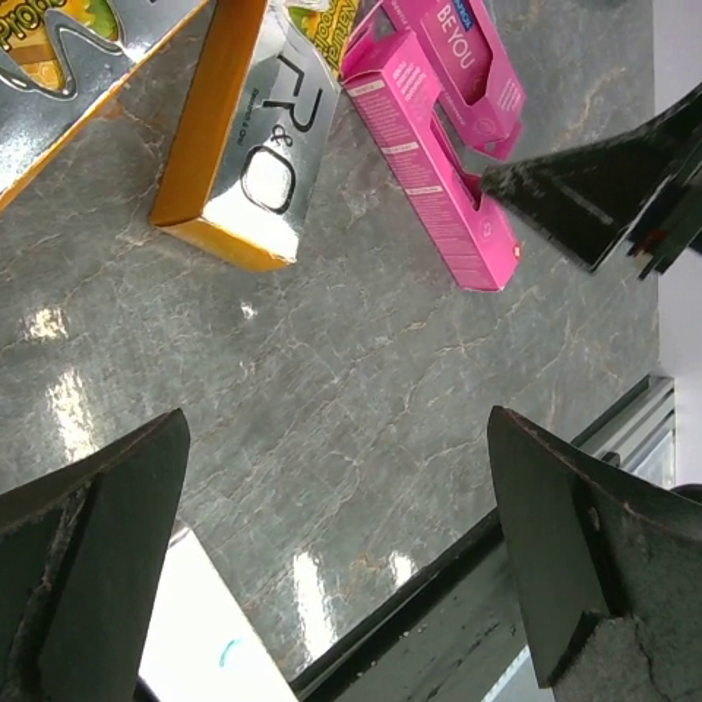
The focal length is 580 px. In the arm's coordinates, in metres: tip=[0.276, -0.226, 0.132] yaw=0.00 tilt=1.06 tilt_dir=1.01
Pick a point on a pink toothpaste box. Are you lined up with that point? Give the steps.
Pink toothpaste box: pixel (391, 81)
Going straight down, the gripper lands at: (135, 389)
Error right in the image ≈ 0.119 m
Error up in the image ≈ 0.148 m
Image right, in the arm's axes = (cos(yaw), sin(yaw)) = (cos(0.00), sin(0.00)) = (1.000, 0.000)
Image up, in the arm's axes = (-sin(yaw), cos(yaw)) = (0.000, 1.000)
Move = error right × image right + error up × image up = 0.119 × (1.000, 0.000) + 0.148 × (0.000, 1.000) = (0.119, 0.148) m
Goal = tip + move = (0.276, -0.226) + (0.119, 0.148) = (0.395, -0.078) m
Length of the move = √(0.119² + 0.148²) = 0.190 m
Lined up (within 0.02 m)? 0.190 ≥ 0.02, so no
